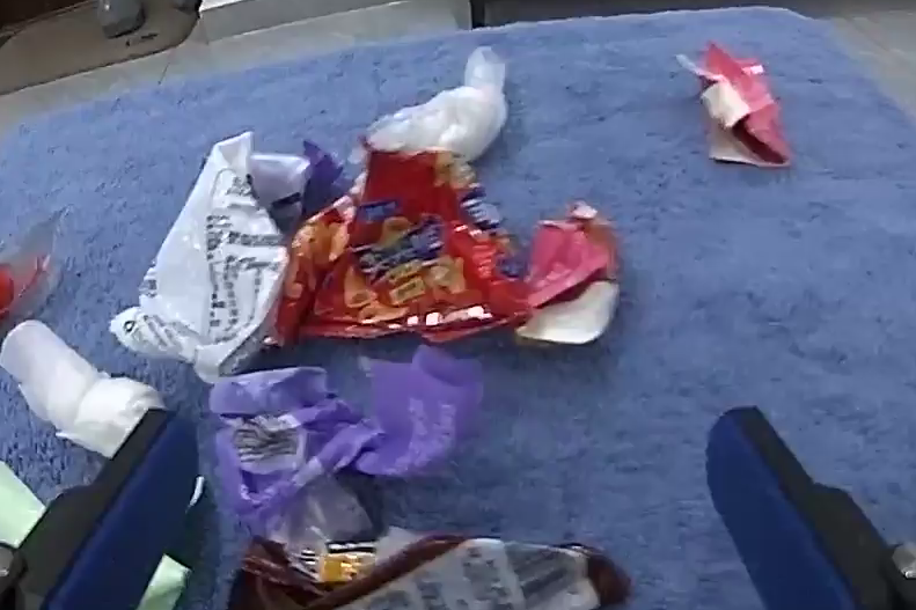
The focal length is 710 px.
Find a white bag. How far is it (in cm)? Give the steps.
Pixel: (460, 119)
Edge pixels: (432, 98), (476, 158)
Span in pixels = sqrt((476 - 432)^2 + (158 - 98)^2) = 74 px
Physical span: about 3.4 cm
Depth = focal length * physical span / span in pixels = 710 * 3.4 / 74 = 32.6 cm
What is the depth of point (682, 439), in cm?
21.3
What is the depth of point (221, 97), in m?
0.42
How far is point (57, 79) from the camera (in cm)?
168.5
